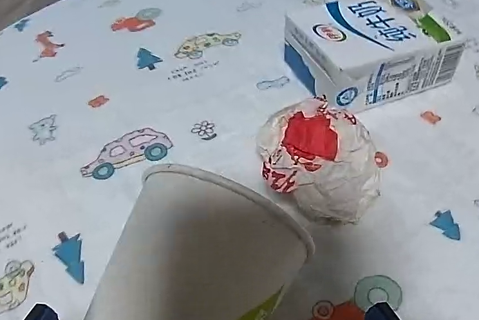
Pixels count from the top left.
<question>If I tell a helper to swap the white paper cup with the crumpled wrapper, in which direction would they carry the white paper cup across the image, right or left?</question>
<answer>right</answer>
<question>Facing the camera, which way do I nudge the white paper cup so it gets nearer the crumpled wrapper, my right or left?</question>
<answer>left</answer>
<question>If y counts upward from the bottom of the image, does min(y of the crumpled wrapper, y of the white paper cup) equal the y of the crumpled wrapper?</question>
<answer>no</answer>
<question>Moving sideways, through which edge could the milk carton seen at [373, 53] leave the frame after the shorter trip: right or left?</question>
<answer>right</answer>
<question>If you swept your eyes down from the top edge of the picture, which of the crumpled wrapper or the white paper cup would you come to first?</question>
<answer>the crumpled wrapper</answer>
